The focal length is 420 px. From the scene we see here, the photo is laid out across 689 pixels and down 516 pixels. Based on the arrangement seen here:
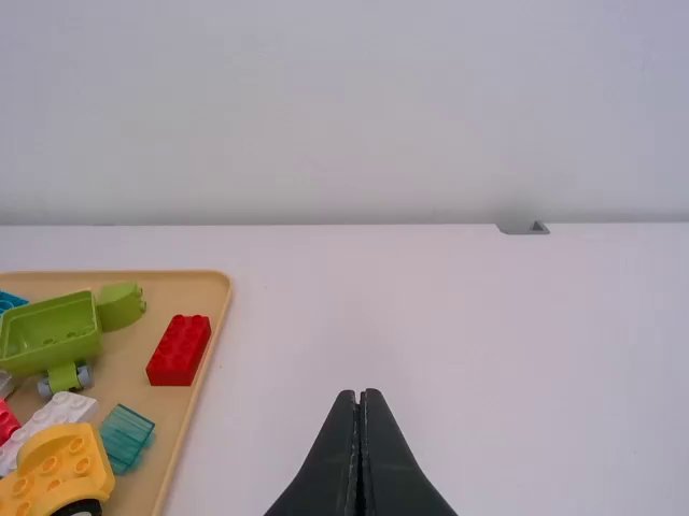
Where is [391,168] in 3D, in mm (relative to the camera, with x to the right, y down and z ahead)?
(50, -125, 559)

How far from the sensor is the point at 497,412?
317 millimetres

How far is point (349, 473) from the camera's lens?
61mm

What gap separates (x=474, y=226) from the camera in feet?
1.868

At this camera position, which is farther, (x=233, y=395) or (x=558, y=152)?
(x=558, y=152)

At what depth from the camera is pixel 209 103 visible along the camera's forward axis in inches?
20.01

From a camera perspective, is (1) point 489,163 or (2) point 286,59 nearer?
(2) point 286,59

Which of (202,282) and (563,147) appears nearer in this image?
(202,282)

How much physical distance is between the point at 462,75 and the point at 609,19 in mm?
173

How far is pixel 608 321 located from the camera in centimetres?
40.6

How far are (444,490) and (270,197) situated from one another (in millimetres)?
424

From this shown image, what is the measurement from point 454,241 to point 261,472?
36.3 centimetres

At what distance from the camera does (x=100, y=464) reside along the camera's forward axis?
0.233m

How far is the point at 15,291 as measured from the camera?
429mm

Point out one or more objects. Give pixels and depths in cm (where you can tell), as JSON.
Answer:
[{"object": "see-through teal block", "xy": [127, 436]}, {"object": "white studded brick", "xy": [65, 412], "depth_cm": 29.7}]

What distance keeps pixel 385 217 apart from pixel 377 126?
5.06 inches

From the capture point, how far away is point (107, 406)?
0.312 metres

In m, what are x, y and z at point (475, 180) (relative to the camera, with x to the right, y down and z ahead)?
(0.166, -0.112, 0.572)
